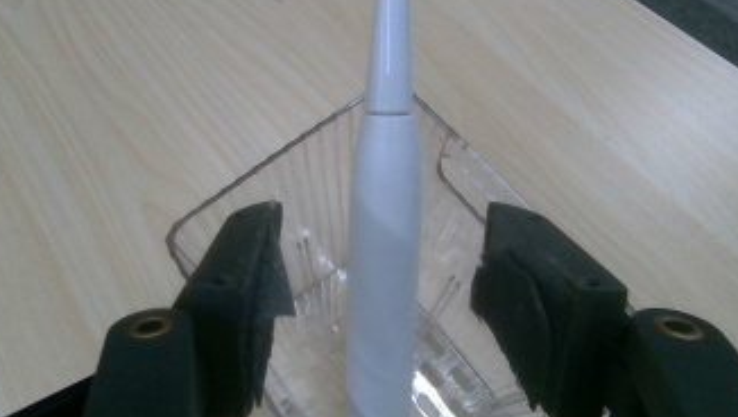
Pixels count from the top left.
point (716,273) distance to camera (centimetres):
26.2
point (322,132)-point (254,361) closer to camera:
point (254,361)
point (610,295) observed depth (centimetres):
7.3
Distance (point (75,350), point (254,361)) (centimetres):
20.2
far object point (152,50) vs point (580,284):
point (152,50)
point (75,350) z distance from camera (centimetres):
22.7
